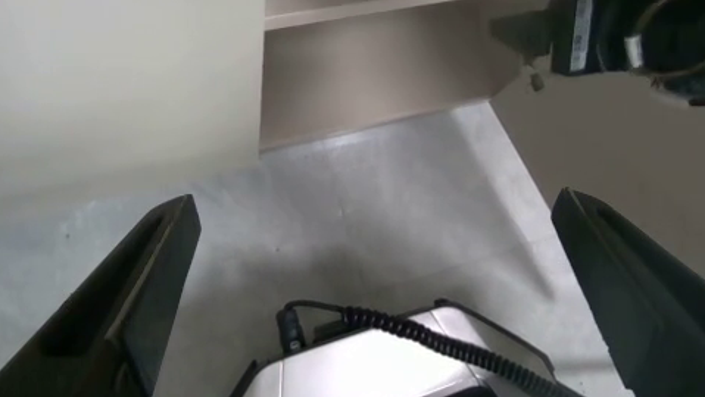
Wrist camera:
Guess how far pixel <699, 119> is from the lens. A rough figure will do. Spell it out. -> forty-four centimetres
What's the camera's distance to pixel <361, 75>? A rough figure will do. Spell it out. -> sixty-five centimetres
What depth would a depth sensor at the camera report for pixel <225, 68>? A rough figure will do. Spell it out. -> thirty-nine centimetres
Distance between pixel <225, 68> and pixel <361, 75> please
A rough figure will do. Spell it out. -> twenty-nine centimetres
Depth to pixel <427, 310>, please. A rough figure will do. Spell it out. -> fifty-three centimetres
